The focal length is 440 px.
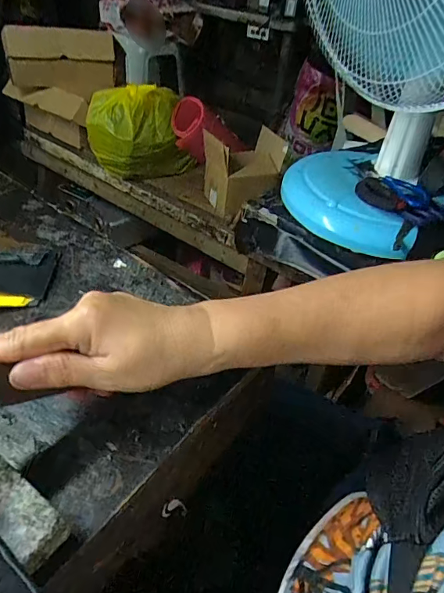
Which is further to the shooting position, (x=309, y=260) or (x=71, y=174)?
(x=71, y=174)

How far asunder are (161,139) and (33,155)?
0.502 meters

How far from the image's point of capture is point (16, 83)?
1187mm

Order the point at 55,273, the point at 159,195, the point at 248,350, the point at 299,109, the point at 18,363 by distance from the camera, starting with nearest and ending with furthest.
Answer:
the point at 18,363 → the point at 248,350 → the point at 55,273 → the point at 159,195 → the point at 299,109

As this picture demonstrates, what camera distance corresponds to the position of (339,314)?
1.012 ft

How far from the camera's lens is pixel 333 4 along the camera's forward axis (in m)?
0.585

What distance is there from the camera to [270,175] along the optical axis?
1.004m

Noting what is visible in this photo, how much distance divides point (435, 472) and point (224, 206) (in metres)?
0.824

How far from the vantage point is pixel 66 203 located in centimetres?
147.1

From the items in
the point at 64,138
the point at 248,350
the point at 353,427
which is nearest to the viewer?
the point at 248,350

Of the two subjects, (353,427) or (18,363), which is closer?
(18,363)

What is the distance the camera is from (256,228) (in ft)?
2.385

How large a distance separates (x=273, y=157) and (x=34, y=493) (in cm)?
90.1

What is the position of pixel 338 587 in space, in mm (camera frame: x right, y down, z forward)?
(76, 192, 287)

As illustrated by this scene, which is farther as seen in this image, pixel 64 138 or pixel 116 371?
pixel 64 138

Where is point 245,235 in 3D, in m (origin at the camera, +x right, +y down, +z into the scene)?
(0.039, -0.104, 0.744)

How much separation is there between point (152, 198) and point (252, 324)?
0.909 metres

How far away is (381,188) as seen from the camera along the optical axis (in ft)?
2.235

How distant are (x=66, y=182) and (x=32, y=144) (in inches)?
6.43

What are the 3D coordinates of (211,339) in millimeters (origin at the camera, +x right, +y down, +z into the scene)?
(-7, 28, 283)

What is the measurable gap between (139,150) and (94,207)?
13.45 inches

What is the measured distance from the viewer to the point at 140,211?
1181 mm

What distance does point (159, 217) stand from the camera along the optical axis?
114.5 centimetres
